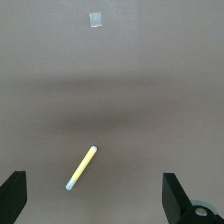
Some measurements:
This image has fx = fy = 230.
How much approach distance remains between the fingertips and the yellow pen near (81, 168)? 0.391 meters
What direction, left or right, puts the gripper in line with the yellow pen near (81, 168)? Left
